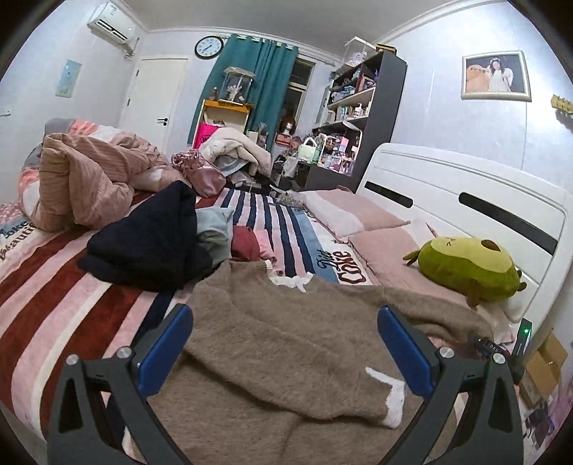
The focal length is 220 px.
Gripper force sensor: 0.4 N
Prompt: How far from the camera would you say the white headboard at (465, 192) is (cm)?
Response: 71.3

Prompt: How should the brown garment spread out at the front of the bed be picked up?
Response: Pinch the fabric and lift gently

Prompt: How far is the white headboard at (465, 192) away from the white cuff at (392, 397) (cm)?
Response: 91.4

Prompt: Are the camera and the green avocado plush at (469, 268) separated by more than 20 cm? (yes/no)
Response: yes

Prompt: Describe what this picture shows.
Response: A bedroom with a bed covered in striped bedding, piles of clothes and a green plush toy, with blue gripper fingers at the bottom of the view.

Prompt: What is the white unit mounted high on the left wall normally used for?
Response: Cooling the room's air

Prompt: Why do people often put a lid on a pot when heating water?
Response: A lid keeps the heat in, so the water boils sooner.

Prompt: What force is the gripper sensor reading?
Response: 0.4 N

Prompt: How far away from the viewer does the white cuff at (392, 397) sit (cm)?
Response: 24.1

